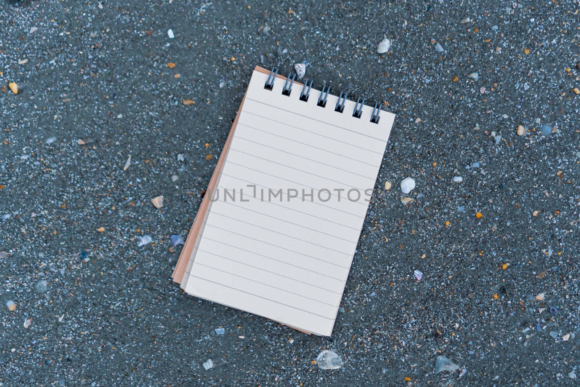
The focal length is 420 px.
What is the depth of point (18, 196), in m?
0.195
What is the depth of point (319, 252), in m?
0.192
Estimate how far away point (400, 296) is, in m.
0.204
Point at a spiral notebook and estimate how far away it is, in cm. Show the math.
Pixel: (286, 204)
Opposite edges: (247, 310), (328, 87)
Span in the image = sqrt((328 - 247)**2 + (310 - 87)**2) = 237 px
Real span ~ 10.7 cm
Distance from the camera = focal length * real span / span in the image = 420 * 10.7 / 237 = 19.0 cm
